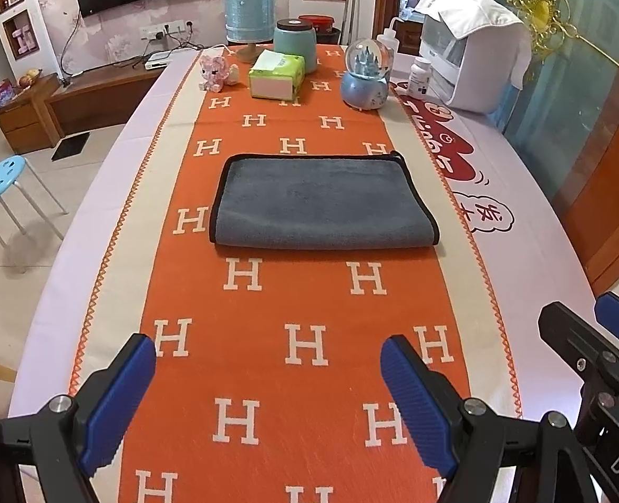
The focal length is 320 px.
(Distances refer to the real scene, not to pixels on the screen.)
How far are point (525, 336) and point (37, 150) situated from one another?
2.89 metres

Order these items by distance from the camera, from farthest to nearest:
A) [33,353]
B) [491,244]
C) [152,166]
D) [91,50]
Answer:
[91,50], [152,166], [491,244], [33,353]

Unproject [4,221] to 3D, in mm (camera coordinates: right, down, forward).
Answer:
(-1835, -191, 1310)

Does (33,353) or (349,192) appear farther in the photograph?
(349,192)

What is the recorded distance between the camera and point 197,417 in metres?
0.28

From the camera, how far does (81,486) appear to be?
0.132 feet

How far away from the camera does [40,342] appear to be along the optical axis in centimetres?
29.5

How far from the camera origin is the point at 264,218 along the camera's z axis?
41.1 cm

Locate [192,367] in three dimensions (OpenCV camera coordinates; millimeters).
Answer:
(-120, 123, 310)

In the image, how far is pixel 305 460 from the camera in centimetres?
26.3

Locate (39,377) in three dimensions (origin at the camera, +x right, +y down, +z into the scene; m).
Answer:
(-0.321, 0.157, 0.268)

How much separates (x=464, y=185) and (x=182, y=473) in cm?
58.5

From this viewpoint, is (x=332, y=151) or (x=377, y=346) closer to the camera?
(x=377, y=346)

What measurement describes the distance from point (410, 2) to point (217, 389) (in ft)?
6.49

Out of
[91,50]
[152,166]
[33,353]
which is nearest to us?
[33,353]

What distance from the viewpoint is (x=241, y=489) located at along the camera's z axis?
0.787 feet

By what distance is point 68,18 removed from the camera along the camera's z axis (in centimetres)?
138.6

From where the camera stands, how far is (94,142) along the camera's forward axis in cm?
177.5

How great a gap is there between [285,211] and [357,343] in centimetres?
19.7

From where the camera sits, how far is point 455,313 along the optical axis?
37.0cm

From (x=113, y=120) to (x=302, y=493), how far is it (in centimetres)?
241.0

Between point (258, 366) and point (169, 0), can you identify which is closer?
point (258, 366)

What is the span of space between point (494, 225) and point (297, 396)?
40.2cm
